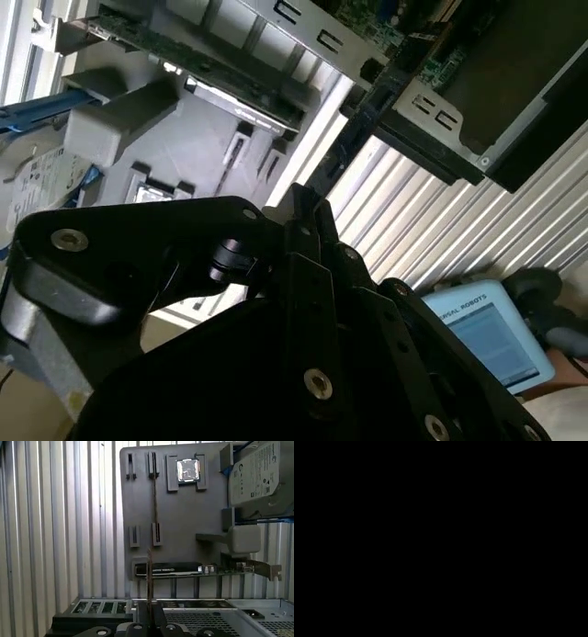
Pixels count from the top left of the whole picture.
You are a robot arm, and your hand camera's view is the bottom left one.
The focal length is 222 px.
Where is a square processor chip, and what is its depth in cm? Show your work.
Location: (188, 469)
Opposite edges: (177, 470), (199, 470)
Size in pixels = 199 - 177 = 22 px
Real size: about 3.4 cm
Distance from the camera = focal length * real size / size in pixels = 222 * 3.4 / 22 = 34.3 cm
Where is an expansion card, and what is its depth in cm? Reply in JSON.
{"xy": [217, 572], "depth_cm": 29.6}
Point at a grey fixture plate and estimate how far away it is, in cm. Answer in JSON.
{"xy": [178, 521], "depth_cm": 36.2}
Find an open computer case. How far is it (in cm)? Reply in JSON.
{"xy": [223, 615], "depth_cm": 30.7}
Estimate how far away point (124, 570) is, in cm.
37.4
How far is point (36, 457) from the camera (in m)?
0.356
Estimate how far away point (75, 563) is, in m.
0.372
